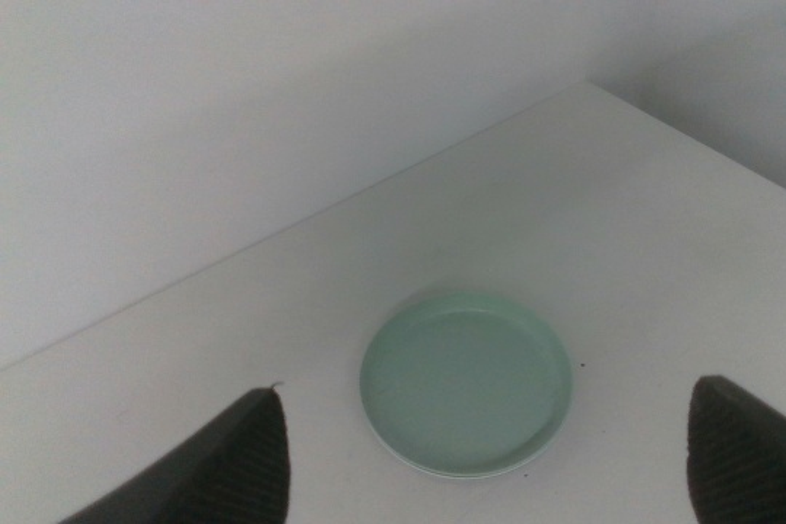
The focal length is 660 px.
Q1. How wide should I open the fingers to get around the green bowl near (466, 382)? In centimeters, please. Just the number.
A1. 19.0

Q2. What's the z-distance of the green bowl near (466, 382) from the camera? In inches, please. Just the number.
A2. 24.3

